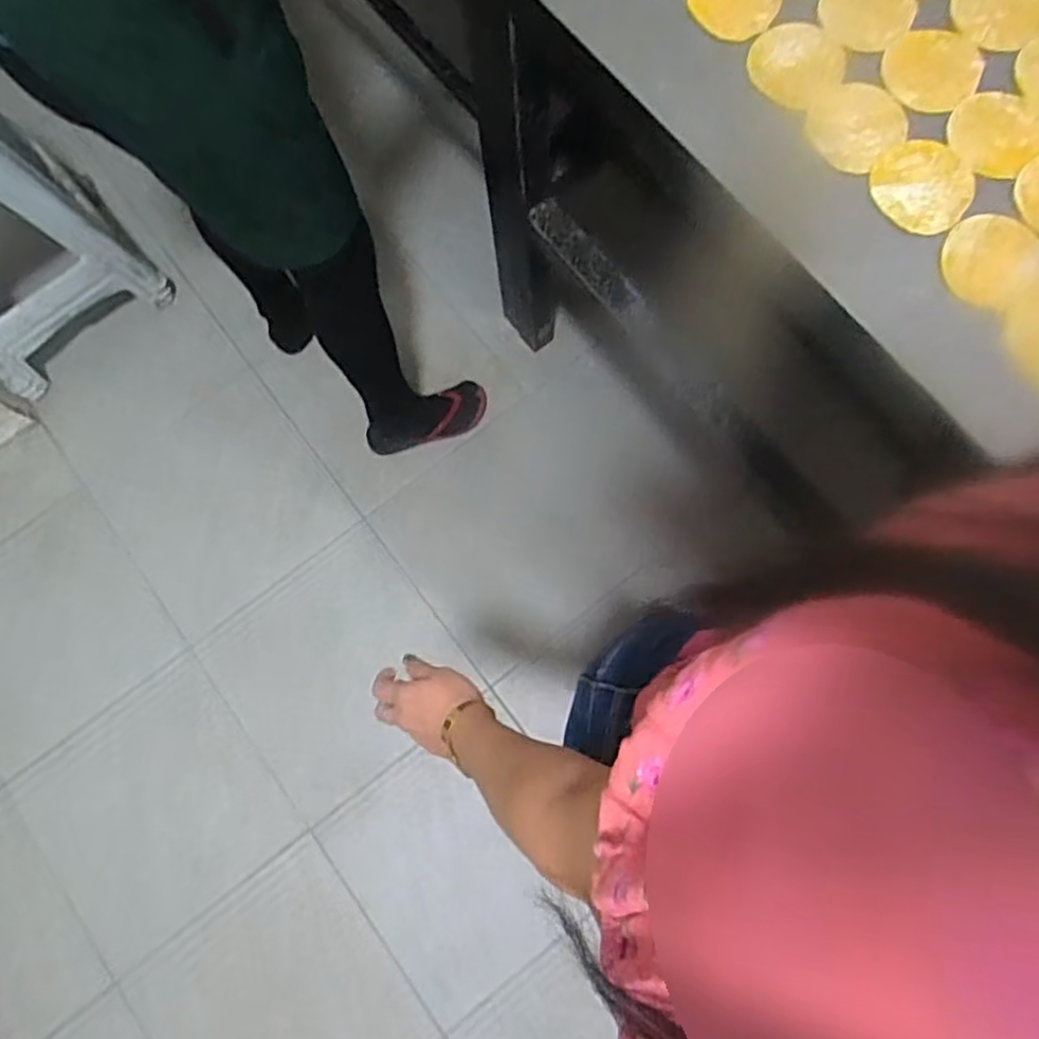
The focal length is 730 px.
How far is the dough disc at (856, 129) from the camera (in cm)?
60.9
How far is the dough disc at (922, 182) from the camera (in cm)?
59.1
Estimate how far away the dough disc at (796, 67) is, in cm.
62.2
